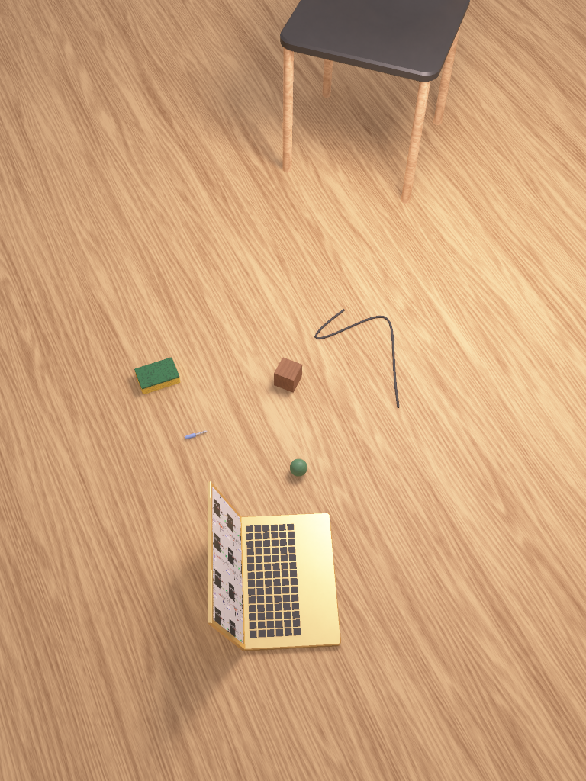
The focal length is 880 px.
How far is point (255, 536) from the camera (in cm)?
202.9
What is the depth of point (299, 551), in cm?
201.0
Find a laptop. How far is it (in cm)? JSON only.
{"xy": [271, 578], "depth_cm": 197.4}
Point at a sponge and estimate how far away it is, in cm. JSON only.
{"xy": [157, 375], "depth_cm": 225.1}
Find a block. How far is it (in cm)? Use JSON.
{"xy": [288, 374], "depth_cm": 222.9}
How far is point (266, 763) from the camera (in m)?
1.77
